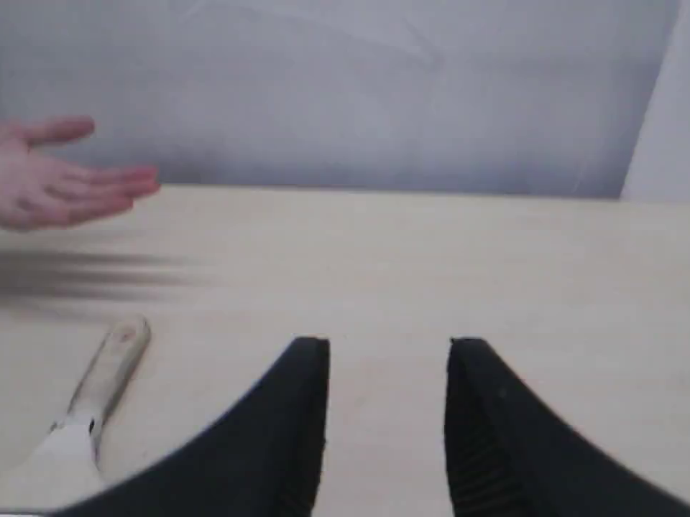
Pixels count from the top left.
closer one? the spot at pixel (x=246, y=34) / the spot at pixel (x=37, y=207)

the spot at pixel (x=37, y=207)

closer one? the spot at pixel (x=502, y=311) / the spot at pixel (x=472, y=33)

the spot at pixel (x=502, y=311)

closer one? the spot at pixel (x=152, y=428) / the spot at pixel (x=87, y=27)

the spot at pixel (x=152, y=428)

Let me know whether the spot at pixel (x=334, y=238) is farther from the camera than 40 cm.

yes

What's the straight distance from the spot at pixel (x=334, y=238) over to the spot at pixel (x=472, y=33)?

25.7 cm

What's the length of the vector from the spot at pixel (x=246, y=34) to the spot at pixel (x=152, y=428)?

42.6 cm

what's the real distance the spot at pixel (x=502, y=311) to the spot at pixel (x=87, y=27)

49.8 cm

